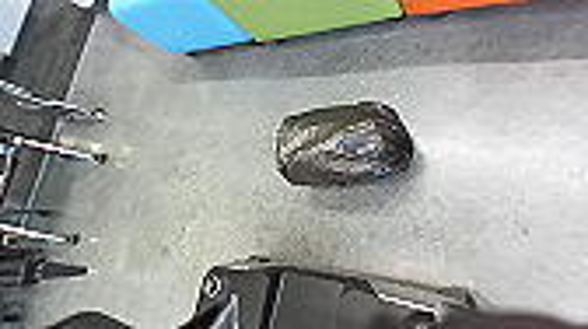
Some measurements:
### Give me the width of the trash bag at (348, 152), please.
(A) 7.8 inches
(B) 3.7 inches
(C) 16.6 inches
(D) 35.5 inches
A

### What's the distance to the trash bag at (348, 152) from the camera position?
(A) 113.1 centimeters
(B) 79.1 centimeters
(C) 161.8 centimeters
B

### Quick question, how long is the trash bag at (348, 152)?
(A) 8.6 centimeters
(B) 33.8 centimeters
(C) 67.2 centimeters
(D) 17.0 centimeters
B

